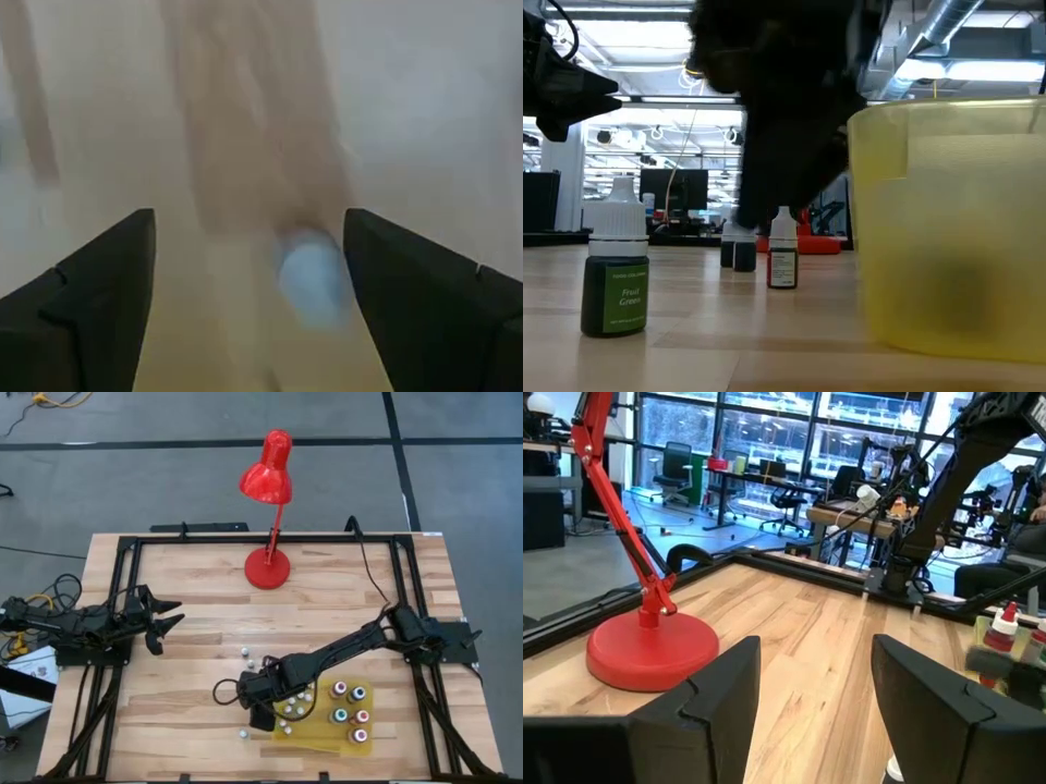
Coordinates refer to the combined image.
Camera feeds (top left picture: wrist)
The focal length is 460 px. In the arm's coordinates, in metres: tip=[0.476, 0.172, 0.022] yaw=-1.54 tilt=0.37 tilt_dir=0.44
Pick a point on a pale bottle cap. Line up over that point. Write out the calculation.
Pale bottle cap: pixel (311, 274)
Where the gripper would land: (256, 207)
Offset right in the picture ~ 0.016 m
Offset up in the picture ~ -0.014 m
Picture right, in the arm's axes = (cos(yaw), sin(yaw)) = (cos(-1.54), sin(-1.54)) = (0.031, -1.000)
Picture up, in the arm's axes = (-sin(yaw), cos(yaw)) = (1.000, 0.031)
Move = offset right * picture right + offset up * picture up = 0.016 * (0.031, -1.000) + (-0.014) * (1.000, 0.031) = (-0.014, -0.016) m
New position = tip + move = (0.476, 0.172) + (-0.014, -0.016) = (0.462, 0.156) m
Length of the move = sqrt((-0.014)**2 + (-0.016)**2) = 0.021 m
Lined up before the move (within 0.02 m)? 0.021 >= 0.02, so no
